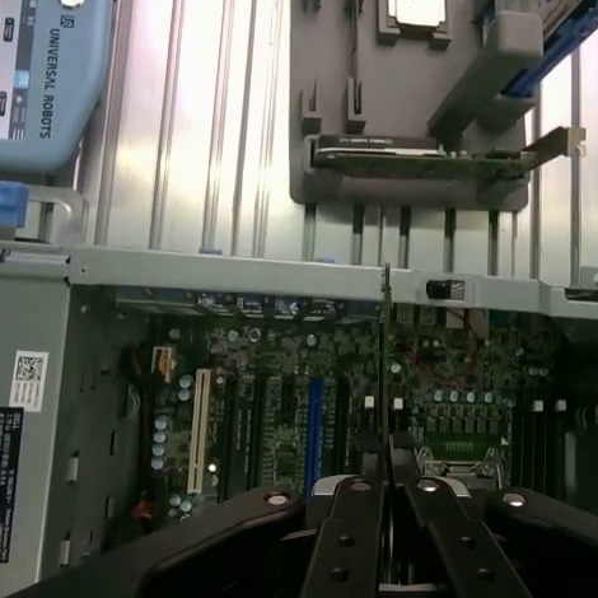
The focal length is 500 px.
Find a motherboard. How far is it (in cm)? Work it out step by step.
Position in the image: (265, 382)
Edge pixels: (153, 408), (551, 399)
Size in the image = √((551 - 153)² + (408 - 399)²) = 398 px
Physical size ≈ 30.8 cm
Depth = focal length × physical size / size in the image = 500 × 30.8 / 398 = 38.7 cm
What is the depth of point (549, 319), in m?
0.388
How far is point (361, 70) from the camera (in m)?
0.424
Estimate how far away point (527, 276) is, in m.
0.439
